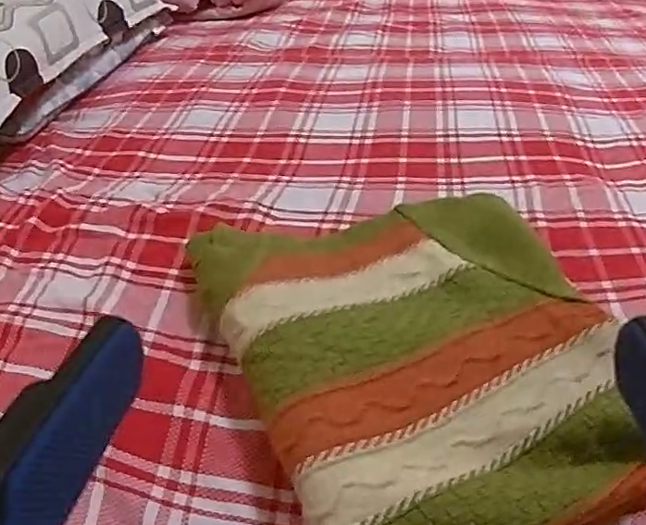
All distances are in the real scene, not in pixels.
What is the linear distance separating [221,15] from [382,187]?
2.429ft

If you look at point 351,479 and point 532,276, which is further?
point 532,276

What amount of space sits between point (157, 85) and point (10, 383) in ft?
1.720

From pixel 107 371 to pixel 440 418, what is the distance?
20.1cm

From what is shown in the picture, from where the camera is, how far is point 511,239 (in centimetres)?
35.9

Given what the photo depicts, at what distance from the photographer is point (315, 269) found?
0.361 m

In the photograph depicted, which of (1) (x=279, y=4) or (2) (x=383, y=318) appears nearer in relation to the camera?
(2) (x=383, y=318)

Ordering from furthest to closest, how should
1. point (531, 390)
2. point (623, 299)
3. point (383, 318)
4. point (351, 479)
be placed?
1. point (623, 299)
2. point (383, 318)
3. point (531, 390)
4. point (351, 479)

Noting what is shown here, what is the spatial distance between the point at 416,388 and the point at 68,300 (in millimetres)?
267

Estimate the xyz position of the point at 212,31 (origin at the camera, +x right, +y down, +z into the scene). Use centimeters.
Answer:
(-21.1, -41.7, 96.6)

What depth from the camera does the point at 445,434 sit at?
0.859 ft

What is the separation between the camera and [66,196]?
51.7 centimetres

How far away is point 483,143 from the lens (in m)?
0.572

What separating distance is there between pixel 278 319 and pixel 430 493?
130mm

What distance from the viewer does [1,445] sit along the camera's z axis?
7.4 centimetres

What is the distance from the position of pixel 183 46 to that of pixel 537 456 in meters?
0.864

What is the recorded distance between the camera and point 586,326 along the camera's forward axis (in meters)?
0.288

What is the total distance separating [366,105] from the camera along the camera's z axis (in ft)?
2.144

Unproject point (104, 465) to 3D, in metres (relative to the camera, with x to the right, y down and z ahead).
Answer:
(-0.126, 0.121, 0.296)

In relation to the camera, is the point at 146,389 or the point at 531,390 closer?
the point at 531,390

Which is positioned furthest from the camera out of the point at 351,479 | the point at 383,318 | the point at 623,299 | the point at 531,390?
the point at 623,299

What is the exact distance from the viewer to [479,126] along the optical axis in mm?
601

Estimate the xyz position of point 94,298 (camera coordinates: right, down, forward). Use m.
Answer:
(-0.170, 0.032, 0.399)
